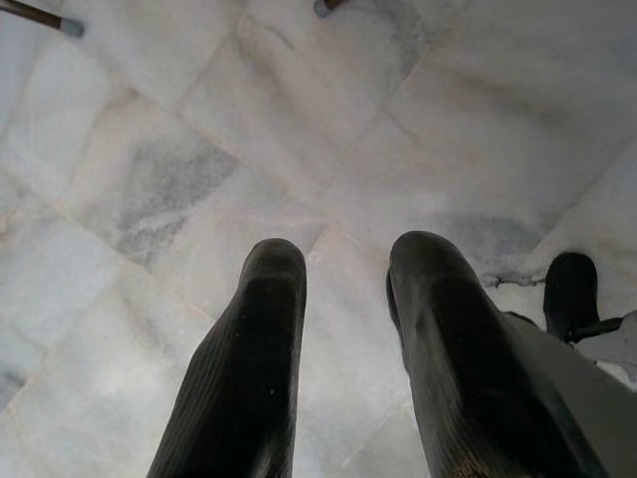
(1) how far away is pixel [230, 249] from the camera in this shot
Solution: 26 in
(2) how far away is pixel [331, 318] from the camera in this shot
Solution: 26 in
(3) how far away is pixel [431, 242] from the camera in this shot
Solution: 4 in
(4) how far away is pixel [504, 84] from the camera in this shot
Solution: 24 in
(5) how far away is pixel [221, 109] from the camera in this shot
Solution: 26 in
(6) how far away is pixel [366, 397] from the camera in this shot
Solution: 26 in
